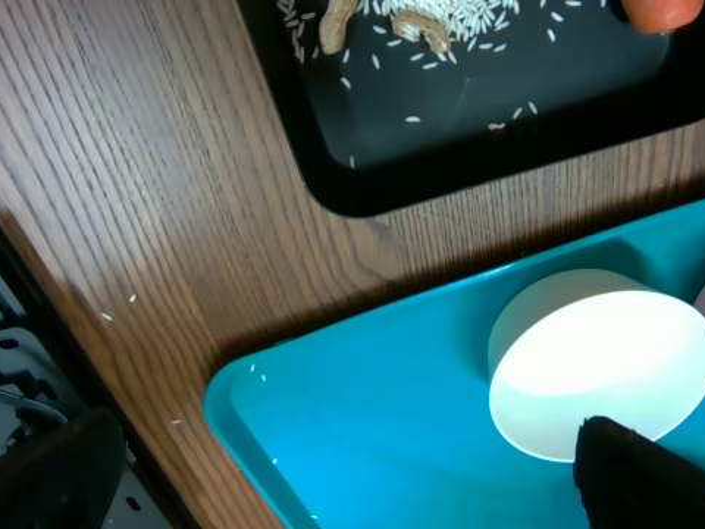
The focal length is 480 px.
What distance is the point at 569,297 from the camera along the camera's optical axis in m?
0.242

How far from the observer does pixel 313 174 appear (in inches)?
8.65

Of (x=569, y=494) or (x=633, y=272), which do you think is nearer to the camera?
(x=633, y=272)

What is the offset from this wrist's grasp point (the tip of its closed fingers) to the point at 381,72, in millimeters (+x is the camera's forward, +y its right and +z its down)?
(124, 14, -122)

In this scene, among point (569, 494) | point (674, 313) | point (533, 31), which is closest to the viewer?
point (533, 31)

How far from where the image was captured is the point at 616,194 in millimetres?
256

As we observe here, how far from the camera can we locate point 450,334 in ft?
0.970

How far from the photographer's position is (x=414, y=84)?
22.2cm

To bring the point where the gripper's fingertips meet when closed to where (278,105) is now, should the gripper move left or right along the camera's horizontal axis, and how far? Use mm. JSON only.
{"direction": "left", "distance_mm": 30}

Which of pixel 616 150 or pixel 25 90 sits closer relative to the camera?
pixel 25 90

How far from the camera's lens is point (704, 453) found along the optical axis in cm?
35.5

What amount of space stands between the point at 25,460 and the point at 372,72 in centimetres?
19.9

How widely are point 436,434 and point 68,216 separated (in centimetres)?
27.1

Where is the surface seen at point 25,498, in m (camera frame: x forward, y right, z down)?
(0.067, -0.047, 0.034)

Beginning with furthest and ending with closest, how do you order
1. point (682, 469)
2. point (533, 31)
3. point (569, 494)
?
1. point (569, 494)
2. point (533, 31)
3. point (682, 469)

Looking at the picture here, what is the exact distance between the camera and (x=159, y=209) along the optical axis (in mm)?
253

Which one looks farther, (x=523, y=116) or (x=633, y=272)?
(x=633, y=272)

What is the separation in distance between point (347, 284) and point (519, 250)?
100 mm

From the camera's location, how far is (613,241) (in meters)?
0.266

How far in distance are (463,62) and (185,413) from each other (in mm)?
277

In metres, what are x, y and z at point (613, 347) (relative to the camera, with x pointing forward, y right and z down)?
(0.293, 0.161, 0.051)

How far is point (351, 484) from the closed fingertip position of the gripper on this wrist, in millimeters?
299

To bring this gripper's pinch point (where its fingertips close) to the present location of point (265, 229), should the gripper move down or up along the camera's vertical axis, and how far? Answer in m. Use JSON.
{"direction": "up", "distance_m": 0.053}

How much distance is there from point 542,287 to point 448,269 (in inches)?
2.07

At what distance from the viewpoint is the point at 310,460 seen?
34.9 cm

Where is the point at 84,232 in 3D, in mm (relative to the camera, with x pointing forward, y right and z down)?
(258, -146, -17)

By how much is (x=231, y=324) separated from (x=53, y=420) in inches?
4.73
